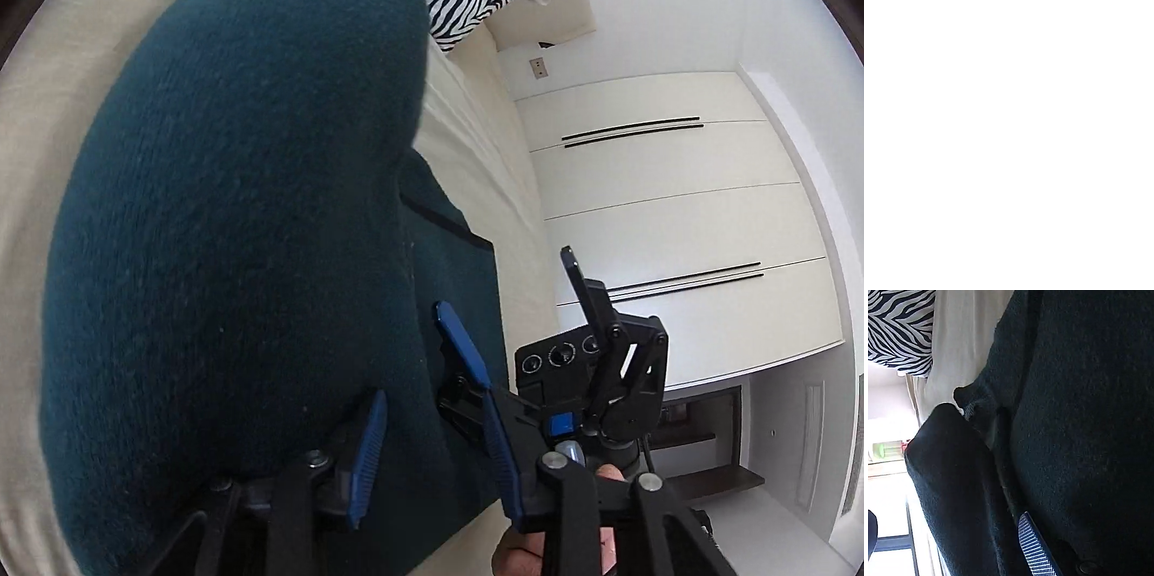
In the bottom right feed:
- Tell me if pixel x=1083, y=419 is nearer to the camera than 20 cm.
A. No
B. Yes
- B
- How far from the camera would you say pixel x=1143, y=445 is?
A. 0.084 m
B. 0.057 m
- A
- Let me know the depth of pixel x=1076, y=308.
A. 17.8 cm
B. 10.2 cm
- B
